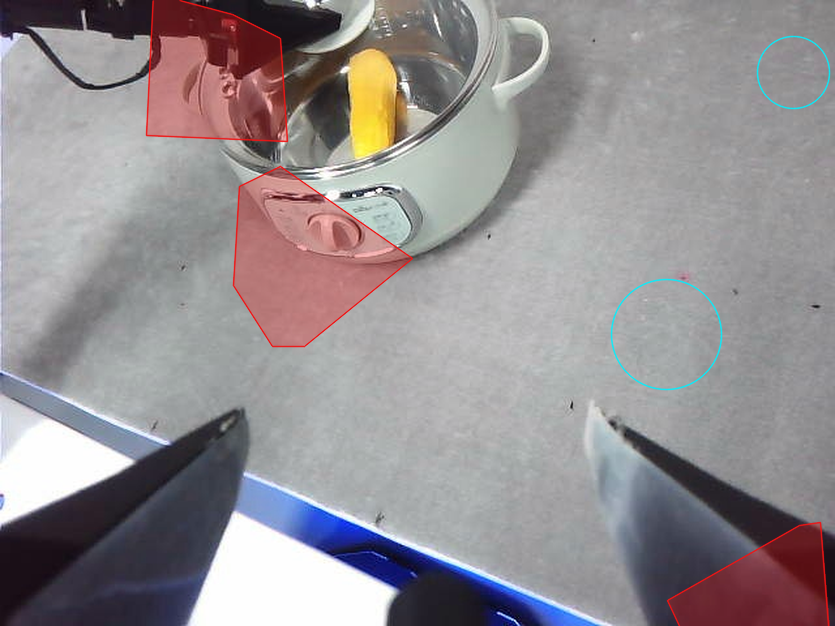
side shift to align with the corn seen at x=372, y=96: 0.05 metres left
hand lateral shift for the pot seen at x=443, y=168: 0.01 metres right
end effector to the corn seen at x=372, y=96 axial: 0.42 metres
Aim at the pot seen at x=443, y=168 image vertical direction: up
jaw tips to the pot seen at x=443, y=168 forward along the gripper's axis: 0.33 metres
